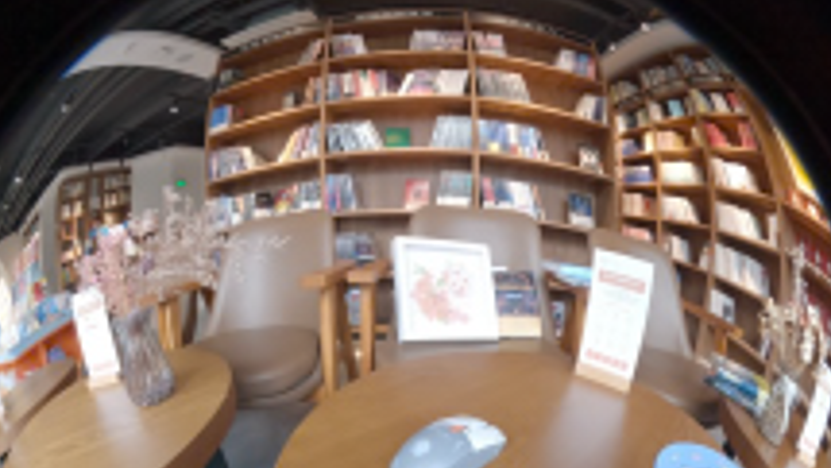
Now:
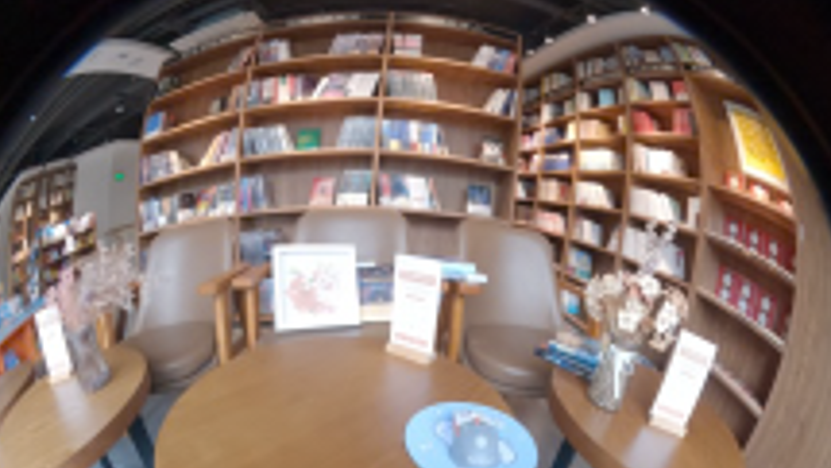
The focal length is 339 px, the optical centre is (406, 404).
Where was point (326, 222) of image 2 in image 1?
[448, 218]
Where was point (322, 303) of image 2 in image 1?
[454, 311]
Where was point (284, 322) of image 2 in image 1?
[410, 331]
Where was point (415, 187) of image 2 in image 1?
[519, 194]
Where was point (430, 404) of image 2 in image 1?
[659, 445]
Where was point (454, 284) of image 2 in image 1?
hidden
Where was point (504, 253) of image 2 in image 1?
hidden
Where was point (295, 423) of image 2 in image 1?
out of view
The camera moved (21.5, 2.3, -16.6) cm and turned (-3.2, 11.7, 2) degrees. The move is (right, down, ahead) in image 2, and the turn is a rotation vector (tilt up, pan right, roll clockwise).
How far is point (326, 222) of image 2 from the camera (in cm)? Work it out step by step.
In image 1: (448, 218)
Lens distortion: too large to triangulate
Depth ≈ 113.6 cm
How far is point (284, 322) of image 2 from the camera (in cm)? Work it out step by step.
In image 1: (410, 331)
Lens distortion: too large to triangulate
Depth ≈ 100.5 cm
